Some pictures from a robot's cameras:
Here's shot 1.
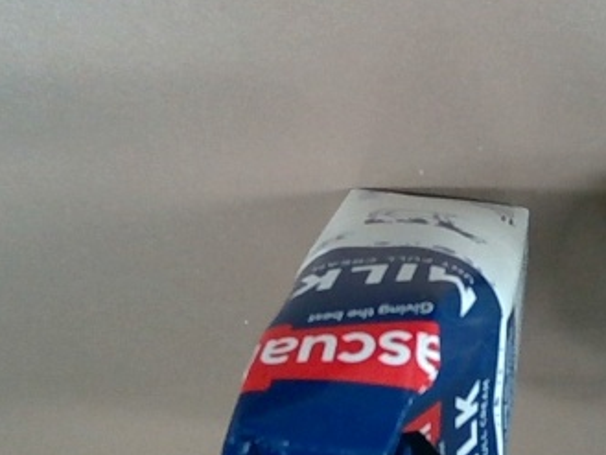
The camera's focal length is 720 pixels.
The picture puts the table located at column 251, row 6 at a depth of 291 mm.
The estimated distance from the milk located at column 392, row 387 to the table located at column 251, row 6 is 199 mm.
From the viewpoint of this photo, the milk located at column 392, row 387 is 138 mm away.
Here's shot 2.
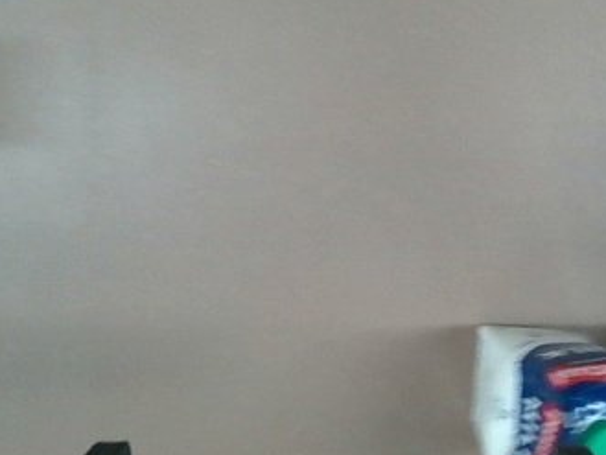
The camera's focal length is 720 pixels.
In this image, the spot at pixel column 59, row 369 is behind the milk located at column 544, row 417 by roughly 188 mm.
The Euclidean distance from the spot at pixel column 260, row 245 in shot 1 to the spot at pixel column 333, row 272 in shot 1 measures 133 mm.
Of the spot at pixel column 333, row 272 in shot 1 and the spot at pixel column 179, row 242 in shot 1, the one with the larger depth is the spot at pixel column 179, row 242 in shot 1.
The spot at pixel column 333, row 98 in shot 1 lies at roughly 295 mm from the camera.
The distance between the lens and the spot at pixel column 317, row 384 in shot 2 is 521 mm.
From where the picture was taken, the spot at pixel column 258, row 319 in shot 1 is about 330 mm away.
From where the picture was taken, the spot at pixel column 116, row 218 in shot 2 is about 533 mm away.
